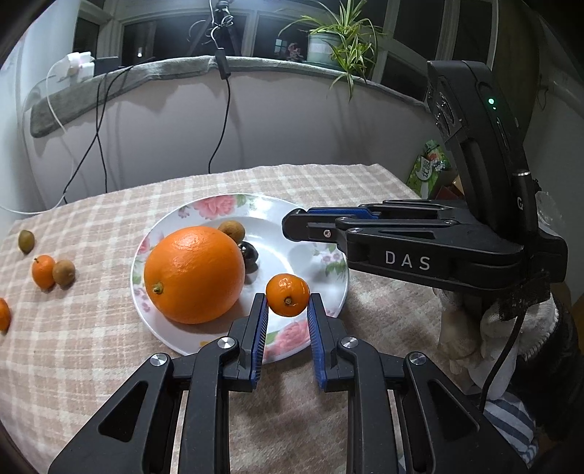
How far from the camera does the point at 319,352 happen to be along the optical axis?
77 millimetres

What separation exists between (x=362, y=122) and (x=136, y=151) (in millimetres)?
565

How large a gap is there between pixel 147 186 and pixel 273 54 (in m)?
1.044

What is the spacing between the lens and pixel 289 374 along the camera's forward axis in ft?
0.449

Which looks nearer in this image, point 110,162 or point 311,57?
point 110,162

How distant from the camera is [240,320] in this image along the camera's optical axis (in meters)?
0.095

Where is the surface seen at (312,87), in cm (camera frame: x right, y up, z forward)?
(5.9, 35.0, 41.6)

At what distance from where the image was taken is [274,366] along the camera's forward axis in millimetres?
139

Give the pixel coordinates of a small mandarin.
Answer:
[287, 295]

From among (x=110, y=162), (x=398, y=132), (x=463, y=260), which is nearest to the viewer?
(x=463, y=260)

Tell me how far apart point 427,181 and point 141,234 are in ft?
2.786

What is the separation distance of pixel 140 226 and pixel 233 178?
0.157m

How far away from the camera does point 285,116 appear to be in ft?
1.475

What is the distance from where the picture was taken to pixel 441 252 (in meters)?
0.067

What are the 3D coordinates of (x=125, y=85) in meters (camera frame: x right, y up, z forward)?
(-0.301, 0.291, 0.254)

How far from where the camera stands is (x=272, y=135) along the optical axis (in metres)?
0.473

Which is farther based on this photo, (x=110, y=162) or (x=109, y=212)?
(x=110, y=162)

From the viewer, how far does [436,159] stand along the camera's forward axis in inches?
24.62
